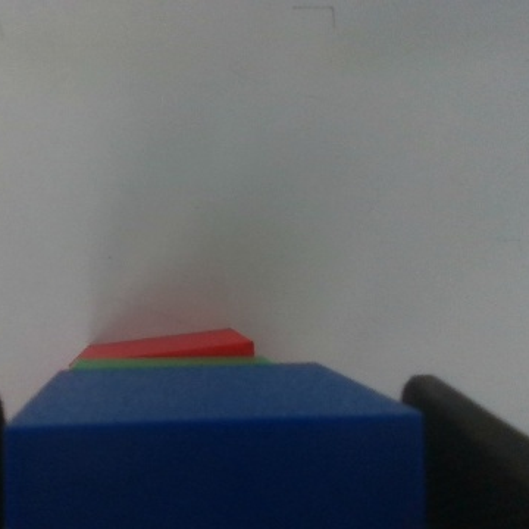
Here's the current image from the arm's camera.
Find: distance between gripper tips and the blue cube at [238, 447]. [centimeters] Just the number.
2.0

